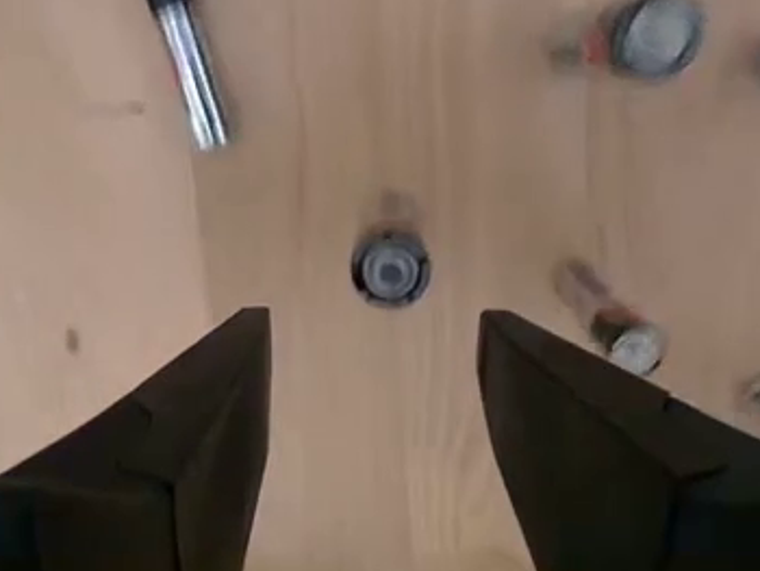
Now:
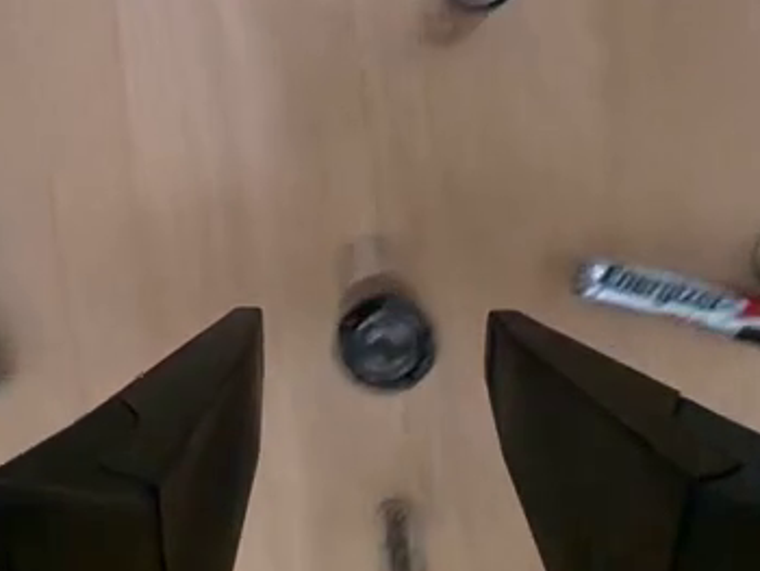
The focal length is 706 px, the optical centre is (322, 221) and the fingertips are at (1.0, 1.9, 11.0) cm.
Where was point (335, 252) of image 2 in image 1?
[543, 28]
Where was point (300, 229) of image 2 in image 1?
[515, 4]
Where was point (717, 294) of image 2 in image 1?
out of view
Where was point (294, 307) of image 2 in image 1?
[501, 77]
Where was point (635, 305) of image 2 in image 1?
out of view
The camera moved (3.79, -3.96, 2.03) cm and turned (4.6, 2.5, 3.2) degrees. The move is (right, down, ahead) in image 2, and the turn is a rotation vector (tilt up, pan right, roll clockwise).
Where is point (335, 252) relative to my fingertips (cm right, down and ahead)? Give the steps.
In image 1: (543, 28)
Lens distortion: small
Corrected for the turn = (543, 28) rotated by (-4.6, -2.5, -3.2) degrees = (497, 79)
Parallax in y = 79 - 252 = -173 px
Pixels from centre = 79 - 221 = -142 px
Depth = (focal length * move down - pixels from centre * move ahead) / parallax = (706 * (-3.96) - (-142) * 2.03) / (-173) = (-2795.76 - (-288.26)) / (-173) = -2507.5 / (-173) = 14.5 cm
Right of the camera = (x - centre x) * depth / focal length = (335 - 322) * 14.5 / 706 = 0.3 cm
Down from the camera = (y - centre y) * depth / focal length = (252 - 221) * 14.5 / 706 = 0.6 cm
Offset = (right, down, depth) - fingertips = (0.3, 0.6, 14.5) - (1.0, 1.9, 11.0) = (-0.7, -1.3, 3.5) cm
If I closed now, would that point be between the fingertips? no
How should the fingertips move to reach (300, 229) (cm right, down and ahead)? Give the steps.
In image 1: (515, 4)
Lens distortion: small
Corrected for the turn = (515, 4) rotated by (-4.6, -2.5, -3.2) degrees = (468, 57)
Parallax in y = 57 - 229 = -172 px
Pixels from centre = 57 - 221 = -164 px
Depth = (focal length * move down - pixels from centre * move ahead) / parallax = (706 * (-3.96) - (-164) * 2.03) / (-172) = (-2795.76 - (-332.92)) / (-172) = -2462.84 / (-172) = 14.3 cm
Right of the camera = (x - centre x) * depth / focal length = (300 - 322) * 14.3 / 706 = -0.4 cm
Down from the camera = (y - centre y) * depth / focal length = (229 - 221) * 14.3 / 706 = 0.2 cm
Offset = (right, down, depth) - fingertips = (-0.4, 0.2, 14.3) - (1.0, 1.9, 11.0) = (-1.4, -1.7, 3.3) cm
If I closed now, would that point be between the fingertips? no
